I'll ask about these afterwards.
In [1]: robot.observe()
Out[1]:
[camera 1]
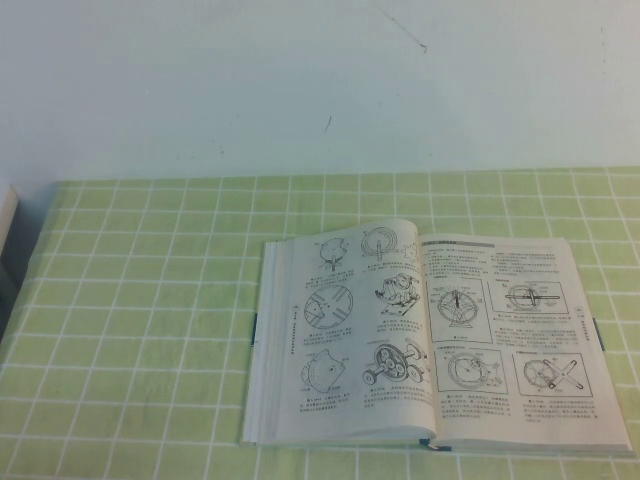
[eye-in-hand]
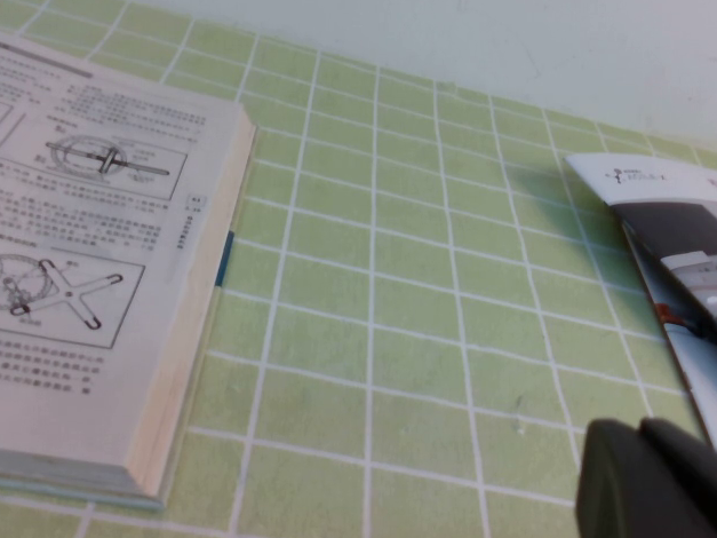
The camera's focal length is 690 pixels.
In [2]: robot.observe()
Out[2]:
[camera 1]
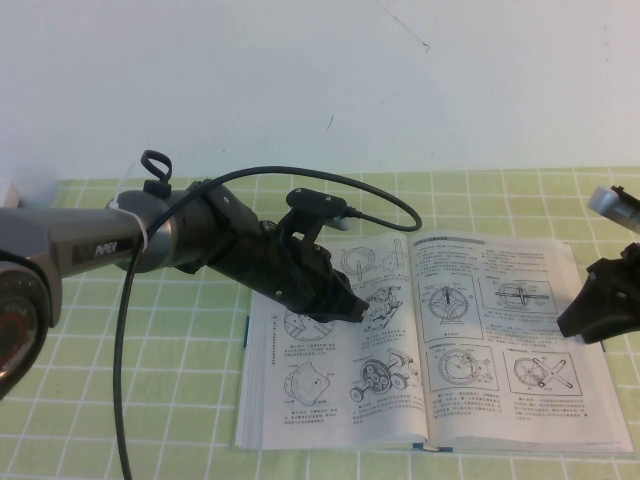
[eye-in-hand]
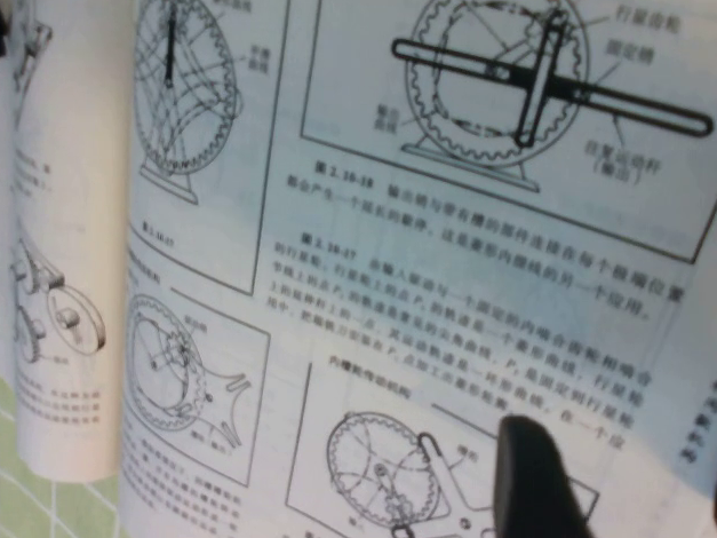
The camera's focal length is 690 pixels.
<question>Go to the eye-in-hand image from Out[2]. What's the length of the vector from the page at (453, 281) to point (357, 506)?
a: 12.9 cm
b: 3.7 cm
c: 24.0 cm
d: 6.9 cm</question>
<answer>d</answer>
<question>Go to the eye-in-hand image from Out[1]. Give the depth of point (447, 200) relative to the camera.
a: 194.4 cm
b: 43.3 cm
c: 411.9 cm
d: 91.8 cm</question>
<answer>b</answer>
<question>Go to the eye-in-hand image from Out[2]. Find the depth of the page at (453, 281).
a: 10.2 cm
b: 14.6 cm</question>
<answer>b</answer>
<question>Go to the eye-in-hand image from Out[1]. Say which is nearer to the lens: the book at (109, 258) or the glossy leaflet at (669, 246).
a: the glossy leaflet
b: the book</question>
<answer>b</answer>
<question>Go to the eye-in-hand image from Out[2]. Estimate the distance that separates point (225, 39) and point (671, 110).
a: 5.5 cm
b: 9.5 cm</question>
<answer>b</answer>
